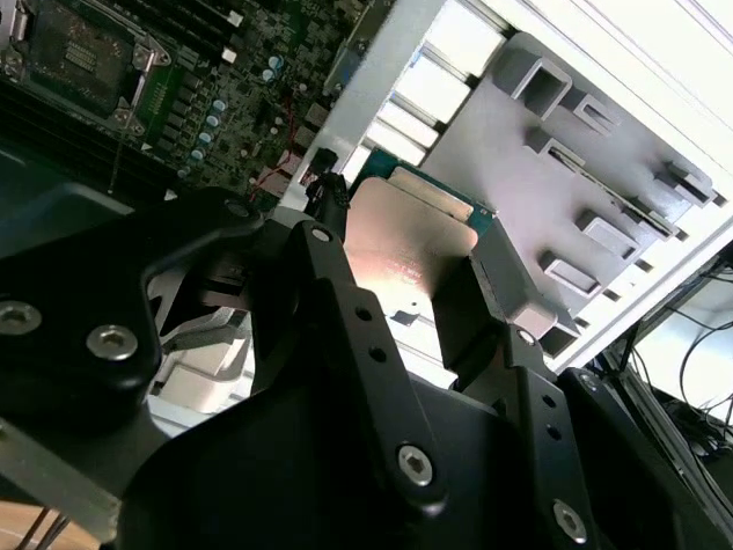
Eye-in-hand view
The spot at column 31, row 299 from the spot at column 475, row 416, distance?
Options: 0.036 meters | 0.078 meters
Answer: 0.078 meters
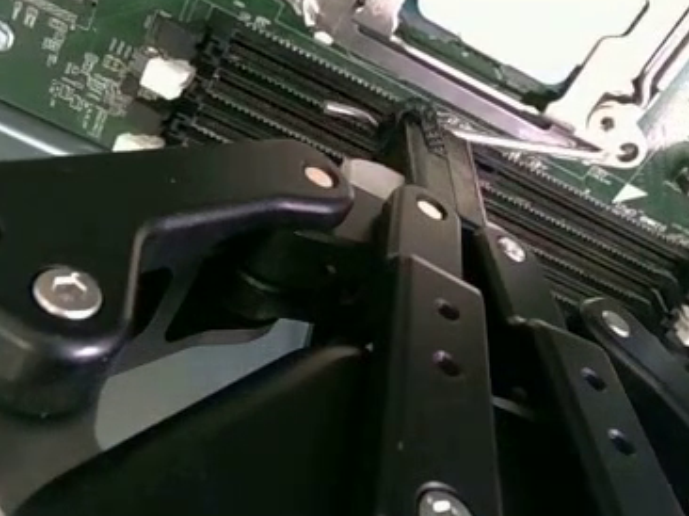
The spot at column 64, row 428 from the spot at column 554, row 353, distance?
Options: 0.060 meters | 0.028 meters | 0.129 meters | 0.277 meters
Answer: 0.060 meters
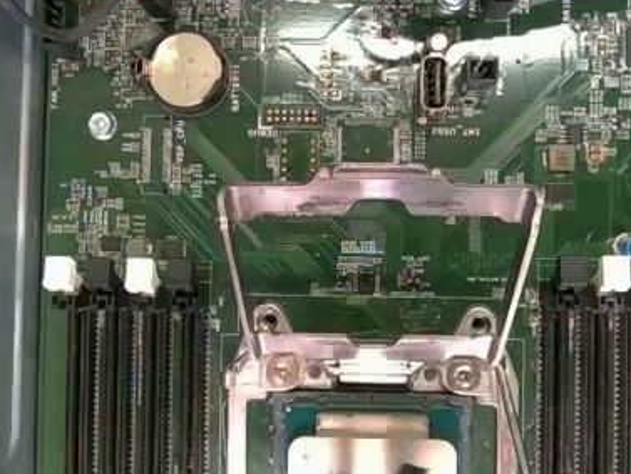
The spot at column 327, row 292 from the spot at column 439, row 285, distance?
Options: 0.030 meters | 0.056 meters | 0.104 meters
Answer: 0.030 meters
